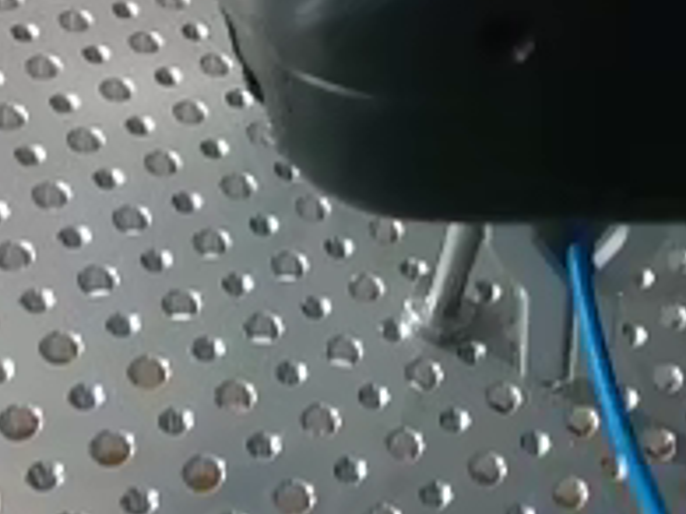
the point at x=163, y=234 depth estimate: 10.8 in
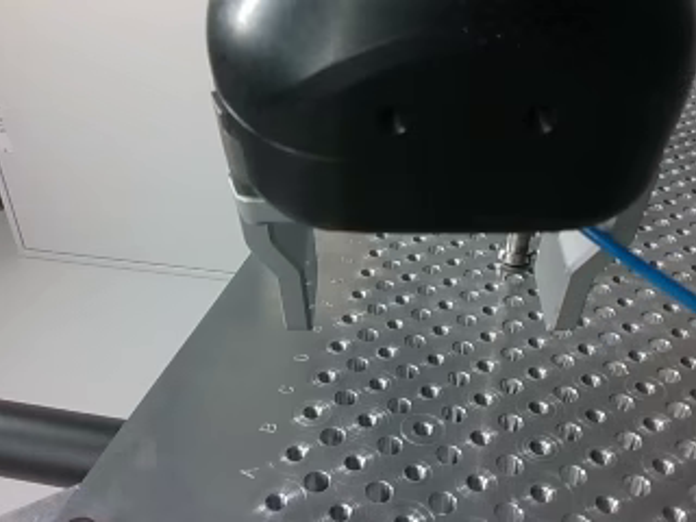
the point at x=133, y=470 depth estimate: 8.4 in
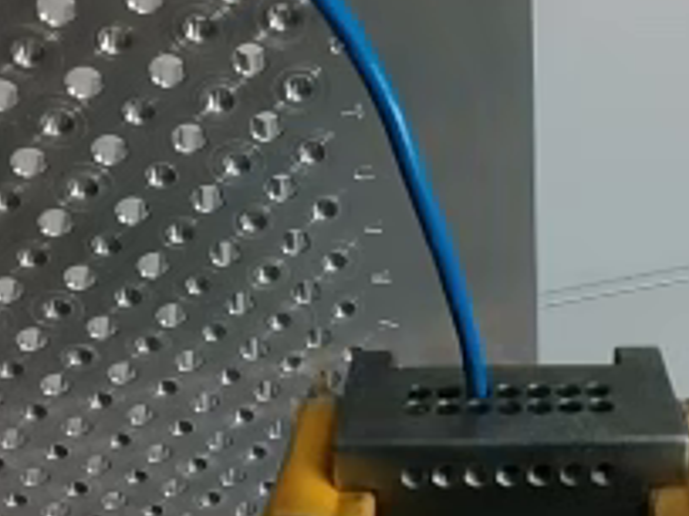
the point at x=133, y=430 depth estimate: 13.5 in
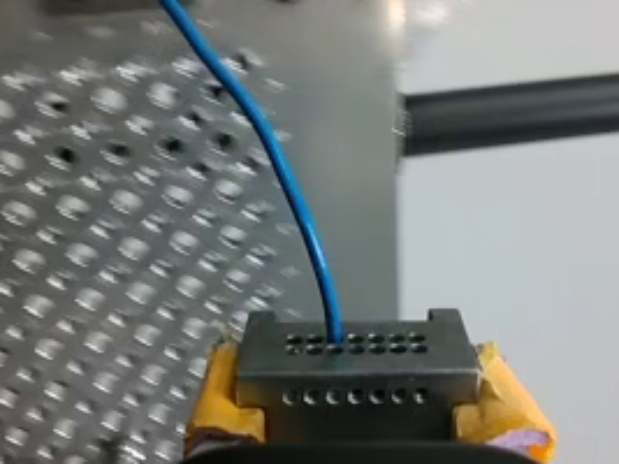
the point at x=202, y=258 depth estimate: 11.6 in
